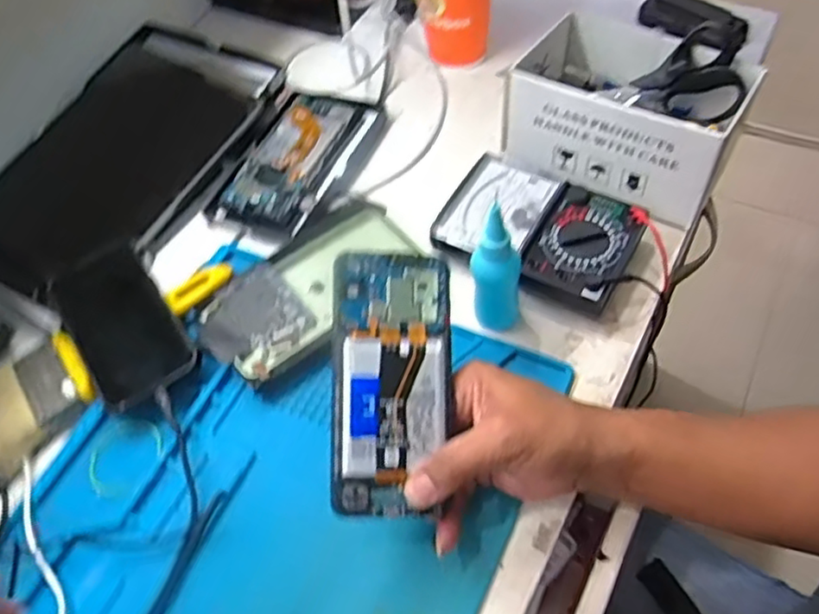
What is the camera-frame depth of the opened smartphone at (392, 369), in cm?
40.6
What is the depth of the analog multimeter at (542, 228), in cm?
53.7
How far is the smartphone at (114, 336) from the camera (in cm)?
50.6
